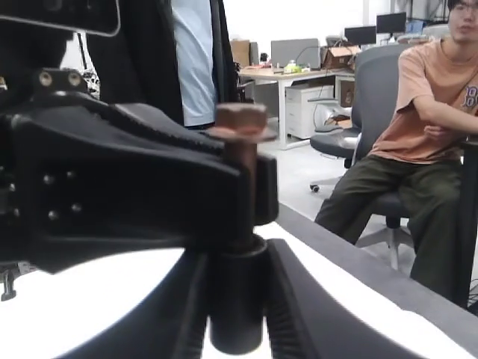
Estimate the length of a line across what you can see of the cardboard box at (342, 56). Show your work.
Physical size ≈ 20.1 cm
Edge pixels: (342, 46), (342, 68)
Apparent size = 68 - 46 = 22 px
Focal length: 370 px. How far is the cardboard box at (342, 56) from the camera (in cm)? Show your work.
Depth = focal length · physical size / apparent size = 370 · 20.1 / 22 = 338.0 cm
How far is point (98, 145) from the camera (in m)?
0.110
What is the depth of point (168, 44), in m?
1.109
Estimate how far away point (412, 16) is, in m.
4.852
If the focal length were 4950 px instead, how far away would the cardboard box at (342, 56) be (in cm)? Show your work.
Depth = focal length · physical size / apparent size = 4950 · 20.1 / 22 = 4522.5 cm
